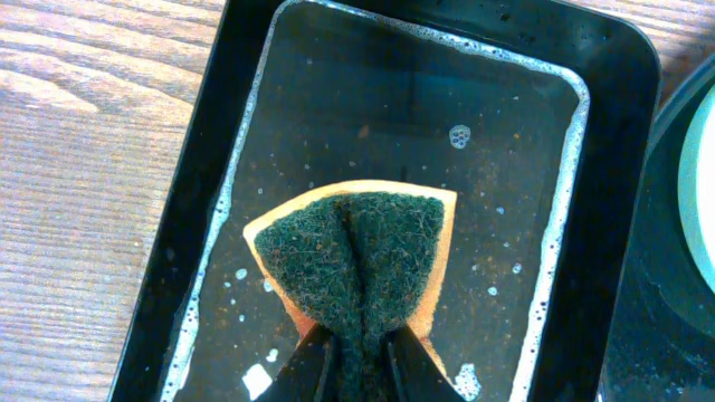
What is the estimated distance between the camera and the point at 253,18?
171mm

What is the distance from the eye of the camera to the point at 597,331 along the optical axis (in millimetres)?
159

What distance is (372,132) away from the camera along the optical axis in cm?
18.5

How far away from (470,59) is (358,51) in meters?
0.060

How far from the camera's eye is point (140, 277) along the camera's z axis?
0.175 metres

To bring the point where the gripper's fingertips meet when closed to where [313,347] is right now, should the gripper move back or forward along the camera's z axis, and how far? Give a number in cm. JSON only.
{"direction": "back", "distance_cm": 2.4}

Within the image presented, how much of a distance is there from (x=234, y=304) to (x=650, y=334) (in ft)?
0.700

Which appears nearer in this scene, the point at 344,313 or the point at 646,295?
the point at 344,313

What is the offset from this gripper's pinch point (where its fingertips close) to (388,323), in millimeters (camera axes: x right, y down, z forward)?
(7, -6, -13)

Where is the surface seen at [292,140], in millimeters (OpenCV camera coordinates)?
(-34, -31, 181)

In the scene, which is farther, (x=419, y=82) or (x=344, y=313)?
(x=419, y=82)

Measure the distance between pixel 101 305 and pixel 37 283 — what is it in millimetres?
31

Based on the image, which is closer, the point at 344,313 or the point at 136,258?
the point at 344,313

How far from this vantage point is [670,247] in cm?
19.1

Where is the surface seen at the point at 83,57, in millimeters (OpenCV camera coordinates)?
(-139, -72, 180)

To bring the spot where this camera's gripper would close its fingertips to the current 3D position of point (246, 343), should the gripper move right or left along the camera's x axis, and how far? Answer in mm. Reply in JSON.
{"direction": "left", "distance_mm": 54}

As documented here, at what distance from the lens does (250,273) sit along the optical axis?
175 mm

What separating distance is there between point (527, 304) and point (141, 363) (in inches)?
7.17

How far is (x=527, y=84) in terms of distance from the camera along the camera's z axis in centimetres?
19.2

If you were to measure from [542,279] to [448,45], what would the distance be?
0.430ft

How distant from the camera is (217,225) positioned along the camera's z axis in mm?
176

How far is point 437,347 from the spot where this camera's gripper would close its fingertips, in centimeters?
10.1

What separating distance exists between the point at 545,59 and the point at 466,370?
6.54 inches

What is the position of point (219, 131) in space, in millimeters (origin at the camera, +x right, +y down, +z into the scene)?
(-64, -32, 164)

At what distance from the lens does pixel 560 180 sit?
7.45 inches
